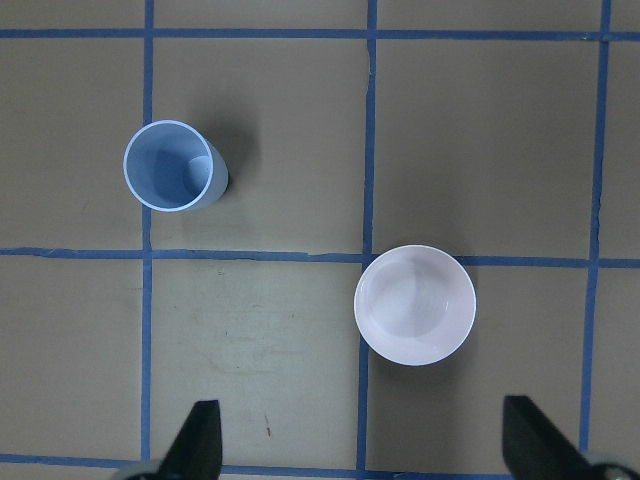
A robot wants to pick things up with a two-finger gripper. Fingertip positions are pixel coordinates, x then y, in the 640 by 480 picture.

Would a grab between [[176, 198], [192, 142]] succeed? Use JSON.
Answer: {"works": false, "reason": "too_narrow"}

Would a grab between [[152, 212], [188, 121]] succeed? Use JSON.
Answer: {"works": true}

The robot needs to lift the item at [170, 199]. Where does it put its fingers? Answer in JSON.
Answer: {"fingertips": [[160, 215], [189, 122]]}

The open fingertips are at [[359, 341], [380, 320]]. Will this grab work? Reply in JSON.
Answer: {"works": true}

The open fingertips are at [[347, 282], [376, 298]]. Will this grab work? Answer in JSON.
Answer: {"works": true}

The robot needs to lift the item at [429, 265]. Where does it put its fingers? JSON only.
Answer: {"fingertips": [[341, 333], [386, 301]]}

